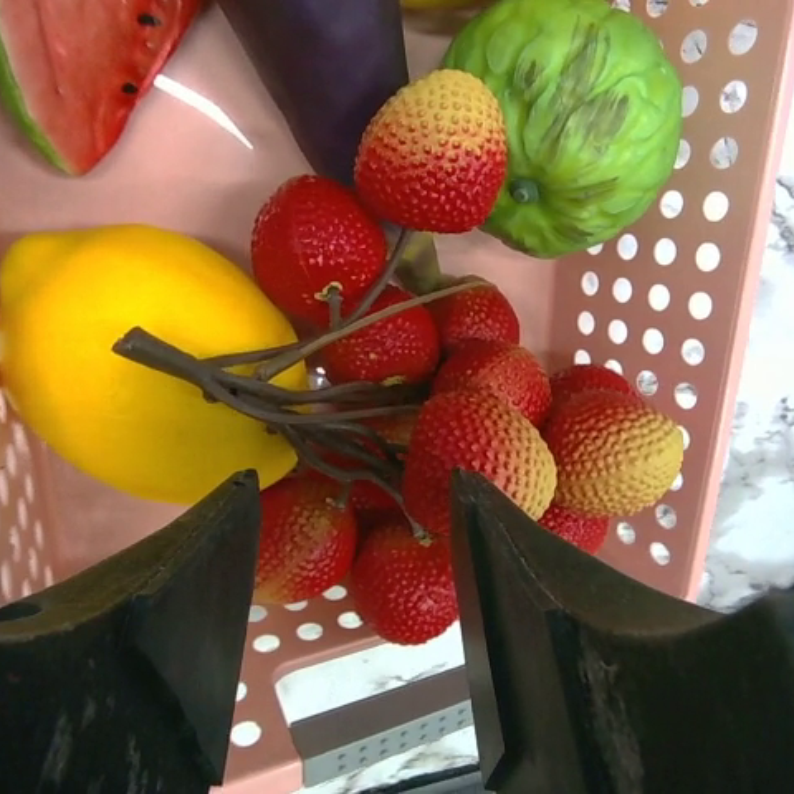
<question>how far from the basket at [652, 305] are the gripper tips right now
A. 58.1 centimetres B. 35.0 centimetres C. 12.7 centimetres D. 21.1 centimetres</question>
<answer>C</answer>
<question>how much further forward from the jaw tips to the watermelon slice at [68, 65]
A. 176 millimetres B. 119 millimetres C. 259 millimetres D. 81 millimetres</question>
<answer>D</answer>
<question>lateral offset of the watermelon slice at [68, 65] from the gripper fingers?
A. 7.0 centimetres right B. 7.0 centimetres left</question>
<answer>B</answer>
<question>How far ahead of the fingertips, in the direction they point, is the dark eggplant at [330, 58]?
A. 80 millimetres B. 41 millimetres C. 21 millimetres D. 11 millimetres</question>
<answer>A</answer>
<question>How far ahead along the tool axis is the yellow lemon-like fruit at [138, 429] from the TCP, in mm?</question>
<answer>12 millimetres.</answer>
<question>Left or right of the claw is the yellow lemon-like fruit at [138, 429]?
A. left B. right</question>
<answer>A</answer>
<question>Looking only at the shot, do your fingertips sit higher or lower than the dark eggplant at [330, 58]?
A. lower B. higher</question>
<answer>A</answer>
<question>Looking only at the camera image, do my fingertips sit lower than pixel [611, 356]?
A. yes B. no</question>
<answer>A</answer>
